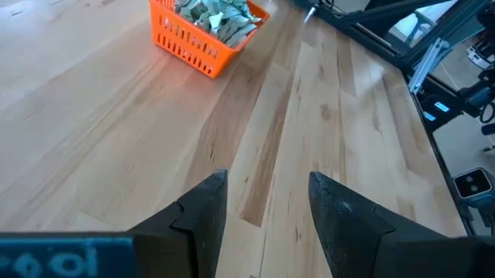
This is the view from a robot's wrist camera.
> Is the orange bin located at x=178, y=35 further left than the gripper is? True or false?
true
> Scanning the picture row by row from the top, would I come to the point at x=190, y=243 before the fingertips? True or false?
false
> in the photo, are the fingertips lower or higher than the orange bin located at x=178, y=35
lower
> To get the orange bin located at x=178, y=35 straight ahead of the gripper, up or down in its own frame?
up
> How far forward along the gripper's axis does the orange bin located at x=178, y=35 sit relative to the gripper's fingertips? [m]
0.209 metres
